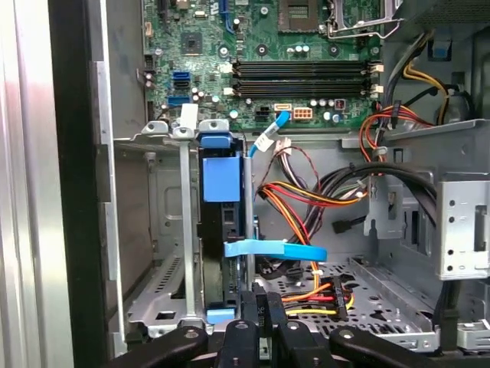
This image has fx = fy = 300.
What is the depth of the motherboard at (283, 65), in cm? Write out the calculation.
True size: about 22.8 cm
Endpoints: (145, 65), (371, 65)
Size in pixels = 371 - 145 = 226 px
Depth = focal length * true size / size in pixels = 300 * 22.8 / 226 = 30.3 cm
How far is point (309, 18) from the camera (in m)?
0.31
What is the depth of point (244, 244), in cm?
17.4
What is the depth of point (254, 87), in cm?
30.7
